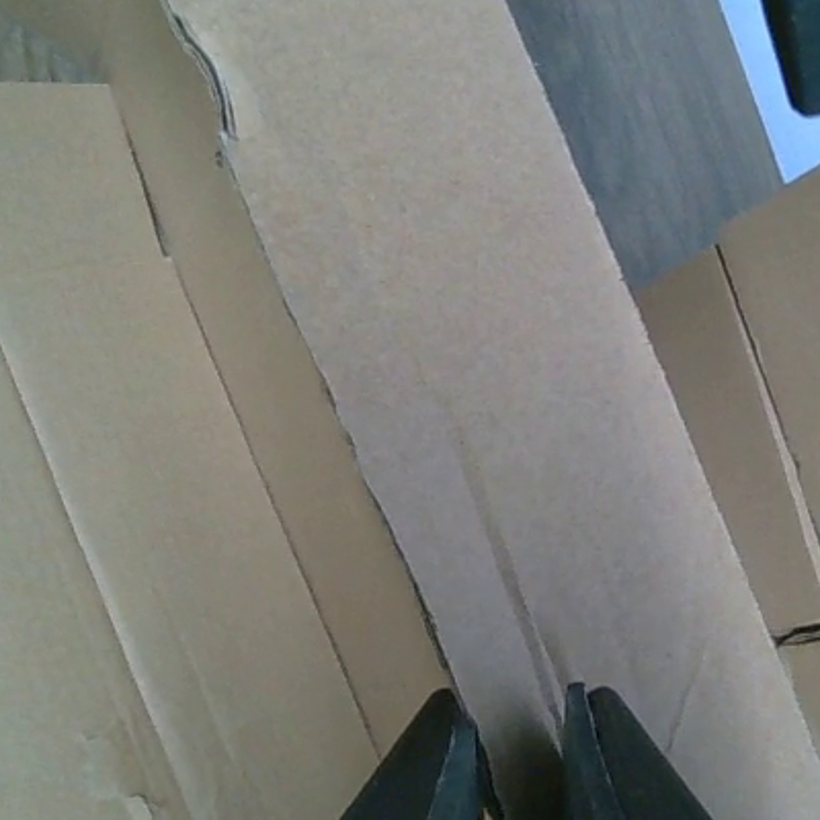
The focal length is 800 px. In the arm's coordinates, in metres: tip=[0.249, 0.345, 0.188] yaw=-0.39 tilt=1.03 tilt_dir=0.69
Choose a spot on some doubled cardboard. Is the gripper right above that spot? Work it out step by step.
Doubled cardboard: pixel (23, 804)
Where the gripper would land: (521, 735)
Offset right in the image ≈ -0.026 m
Offset up in the image ≈ -0.008 m
Image right, in the arm's axes = (cos(yaw), sin(yaw)) = (cos(-0.39), sin(-0.39)) = (0.925, -0.380)
Image up, in the arm's axes = (-sin(yaw), cos(yaw)) = (0.380, 0.925)
Move = offset right * image right + offset up * image up = -0.026 * (0.925, -0.380) + (-0.008) * (0.380, 0.925) = (-0.027, 0.002) m
Target = tip + move = (0.249, 0.345) + (-0.027, 0.002) = (0.222, 0.347) m
Distance to move = sqrt((-0.027)^2 + 0.002^2) = 0.027 m
Lined up (within 0.02 m)? 0.027 >= 0.02, so no
